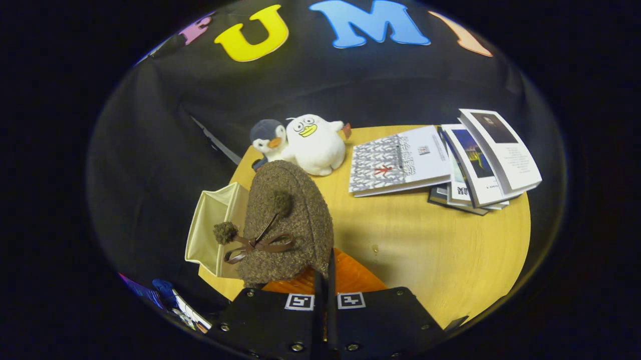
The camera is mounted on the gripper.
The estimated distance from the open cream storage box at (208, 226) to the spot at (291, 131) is 425 mm.
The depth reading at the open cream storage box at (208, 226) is 411 mm.
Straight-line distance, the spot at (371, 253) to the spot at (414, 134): 354 mm.
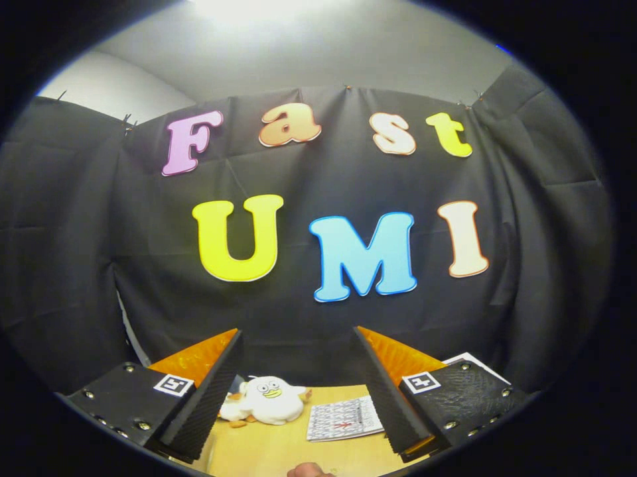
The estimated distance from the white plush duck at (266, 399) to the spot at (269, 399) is 8 mm.
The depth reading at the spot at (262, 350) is 685 mm.
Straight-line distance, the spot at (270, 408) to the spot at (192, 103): 2894 mm.
